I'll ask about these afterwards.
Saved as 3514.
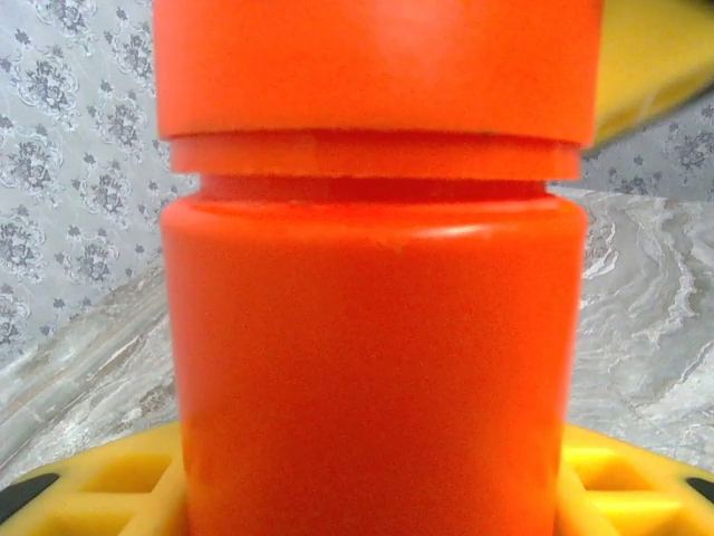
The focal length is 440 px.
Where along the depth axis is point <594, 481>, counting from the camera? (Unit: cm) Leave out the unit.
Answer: 6.8
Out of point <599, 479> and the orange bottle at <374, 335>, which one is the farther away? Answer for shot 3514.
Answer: point <599, 479>
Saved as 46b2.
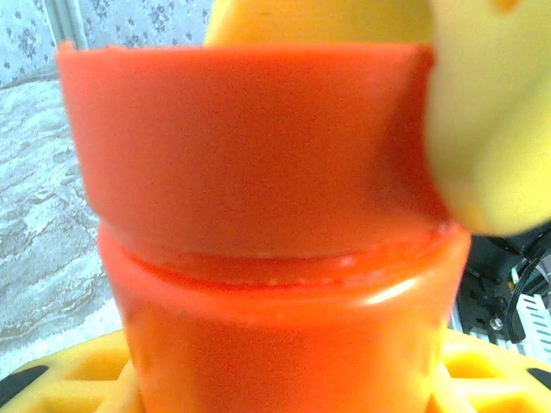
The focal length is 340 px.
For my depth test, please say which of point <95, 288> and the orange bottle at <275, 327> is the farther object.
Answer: point <95, 288>
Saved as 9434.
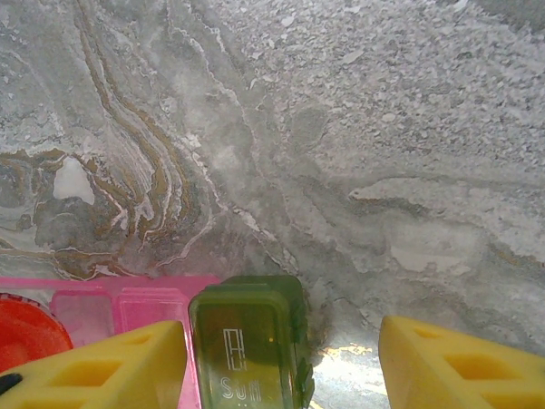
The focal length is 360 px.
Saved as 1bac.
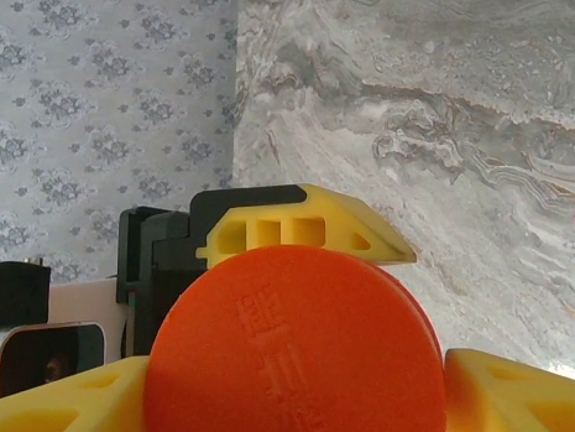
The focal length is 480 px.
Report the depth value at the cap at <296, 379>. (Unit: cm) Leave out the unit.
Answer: 8.0
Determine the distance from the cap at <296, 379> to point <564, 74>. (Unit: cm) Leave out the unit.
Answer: 31.2
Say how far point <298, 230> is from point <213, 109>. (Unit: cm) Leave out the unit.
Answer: 64.2
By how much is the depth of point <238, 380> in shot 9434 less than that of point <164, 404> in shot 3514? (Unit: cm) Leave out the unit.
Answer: 29.0
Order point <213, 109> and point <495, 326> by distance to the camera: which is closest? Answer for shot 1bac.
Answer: point <495, 326>
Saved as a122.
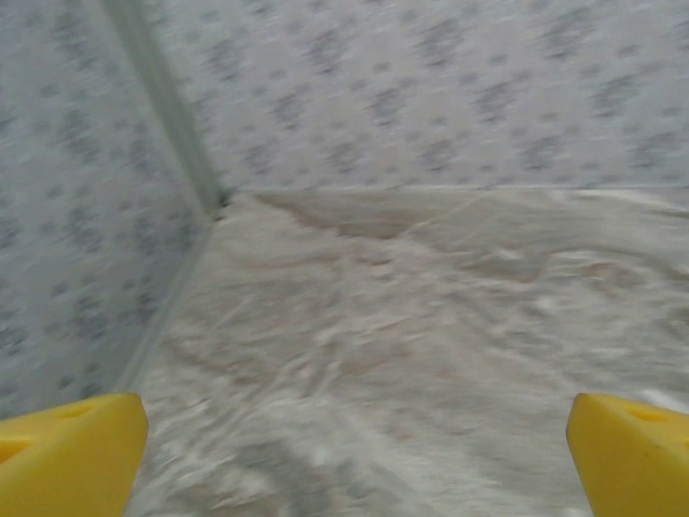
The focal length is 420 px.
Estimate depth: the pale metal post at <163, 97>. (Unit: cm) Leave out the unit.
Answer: 49.1
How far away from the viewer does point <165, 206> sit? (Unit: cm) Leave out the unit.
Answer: 52.7
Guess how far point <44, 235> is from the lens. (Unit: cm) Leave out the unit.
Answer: 36.5
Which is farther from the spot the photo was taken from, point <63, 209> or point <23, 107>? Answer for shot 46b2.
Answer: point <23, 107>
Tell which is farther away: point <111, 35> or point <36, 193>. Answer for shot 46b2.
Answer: point <111, 35>
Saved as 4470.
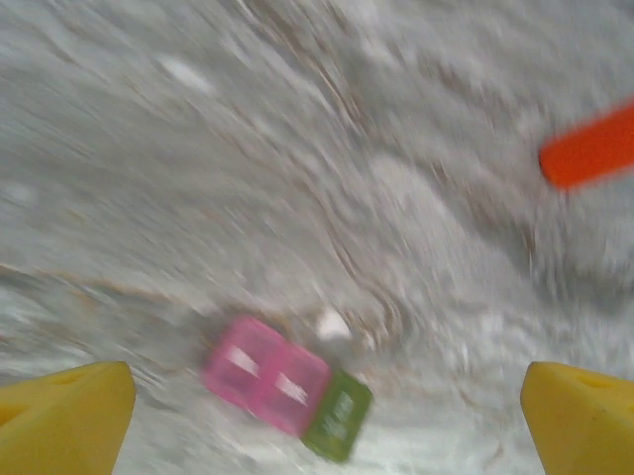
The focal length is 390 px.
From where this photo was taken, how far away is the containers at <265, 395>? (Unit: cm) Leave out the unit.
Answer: 19.1
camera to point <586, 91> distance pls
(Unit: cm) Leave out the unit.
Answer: 43.1
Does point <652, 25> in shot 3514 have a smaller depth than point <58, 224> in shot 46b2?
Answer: yes
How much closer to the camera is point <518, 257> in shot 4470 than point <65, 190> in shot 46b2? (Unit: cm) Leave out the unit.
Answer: 10.0
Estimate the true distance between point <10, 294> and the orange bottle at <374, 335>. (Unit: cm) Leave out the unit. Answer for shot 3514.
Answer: 57.2
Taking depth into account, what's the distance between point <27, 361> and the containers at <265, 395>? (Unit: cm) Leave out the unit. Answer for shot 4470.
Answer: 11.0
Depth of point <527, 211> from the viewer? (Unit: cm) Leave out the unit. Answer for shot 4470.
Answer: 34.0
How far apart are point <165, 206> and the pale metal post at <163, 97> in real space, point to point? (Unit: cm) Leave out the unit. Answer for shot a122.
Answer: 12.9
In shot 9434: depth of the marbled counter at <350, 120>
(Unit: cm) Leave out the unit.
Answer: 10.3
